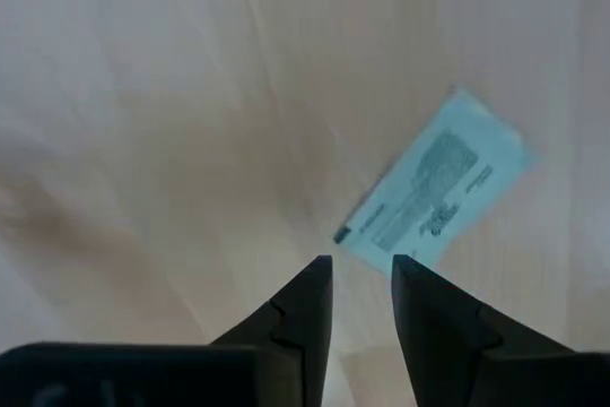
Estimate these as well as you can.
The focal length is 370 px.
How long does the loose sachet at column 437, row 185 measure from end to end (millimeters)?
roughly 65 mm
